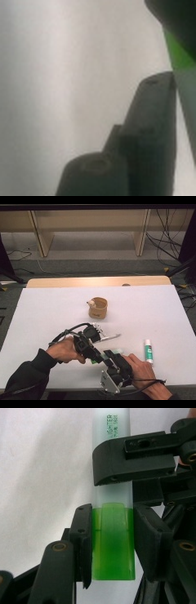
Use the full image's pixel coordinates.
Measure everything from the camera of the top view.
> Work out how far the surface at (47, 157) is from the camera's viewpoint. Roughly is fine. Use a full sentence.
The distance from the camera to the surface at (47, 157) is 14 cm.
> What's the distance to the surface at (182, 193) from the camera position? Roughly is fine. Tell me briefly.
The scene depth at the surface at (182, 193) is 19 cm.
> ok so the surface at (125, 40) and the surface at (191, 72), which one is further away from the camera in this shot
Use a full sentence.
Depth comparison of the surface at (125, 40) and the surface at (191, 72): the farther is the surface at (125, 40).
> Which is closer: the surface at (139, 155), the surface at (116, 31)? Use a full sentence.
Of the surface at (139, 155) and the surface at (116, 31), the camera is closer to the surface at (139, 155).
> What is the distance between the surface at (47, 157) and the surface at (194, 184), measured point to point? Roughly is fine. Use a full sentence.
Going straight from the surface at (47, 157) to the surface at (194, 184) covers 9 cm.
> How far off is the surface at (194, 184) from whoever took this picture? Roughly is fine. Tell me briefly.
The depth of the surface at (194, 184) is 20 cm.
